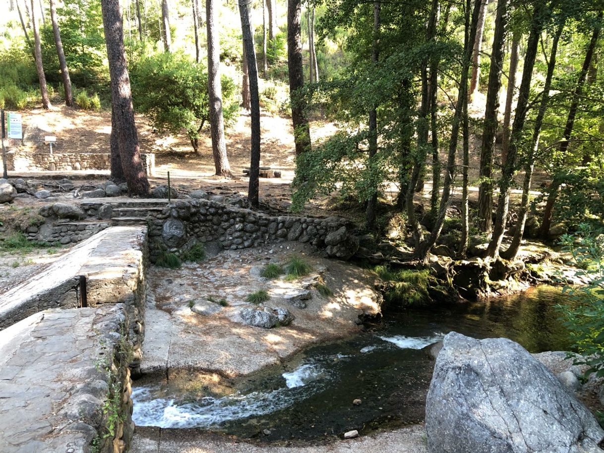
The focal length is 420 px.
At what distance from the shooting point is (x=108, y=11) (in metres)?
10.7

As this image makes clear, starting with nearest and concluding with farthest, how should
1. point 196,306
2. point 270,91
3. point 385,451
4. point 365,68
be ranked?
point 385,451 < point 196,306 < point 365,68 < point 270,91

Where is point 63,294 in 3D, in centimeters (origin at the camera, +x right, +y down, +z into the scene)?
(-289, 82, 514)

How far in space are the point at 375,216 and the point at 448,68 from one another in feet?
14.0

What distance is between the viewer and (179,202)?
34.2 feet

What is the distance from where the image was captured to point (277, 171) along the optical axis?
16578 millimetres

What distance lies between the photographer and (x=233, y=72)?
23.6 metres

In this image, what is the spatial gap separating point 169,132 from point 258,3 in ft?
88.1

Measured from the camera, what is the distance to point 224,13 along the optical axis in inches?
1294

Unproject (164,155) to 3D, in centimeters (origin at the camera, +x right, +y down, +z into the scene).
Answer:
(-633, -327, 1952)

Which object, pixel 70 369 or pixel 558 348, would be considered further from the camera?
pixel 558 348

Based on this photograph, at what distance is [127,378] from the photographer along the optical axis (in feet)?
14.0

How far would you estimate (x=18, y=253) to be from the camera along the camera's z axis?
29.0ft

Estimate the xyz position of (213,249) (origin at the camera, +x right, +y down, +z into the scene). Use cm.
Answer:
(-221, 56, 1059)

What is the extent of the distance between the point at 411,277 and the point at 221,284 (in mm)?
4481

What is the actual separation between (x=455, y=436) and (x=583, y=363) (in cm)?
147

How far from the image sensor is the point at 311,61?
23.4 m

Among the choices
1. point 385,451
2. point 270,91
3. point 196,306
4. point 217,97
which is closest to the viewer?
point 385,451

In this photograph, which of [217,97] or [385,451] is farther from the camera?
[217,97]

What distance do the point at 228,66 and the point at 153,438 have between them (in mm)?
25390

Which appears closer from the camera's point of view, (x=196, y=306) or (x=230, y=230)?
(x=196, y=306)

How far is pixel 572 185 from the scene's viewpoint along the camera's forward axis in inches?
335

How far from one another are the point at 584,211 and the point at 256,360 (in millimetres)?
6698
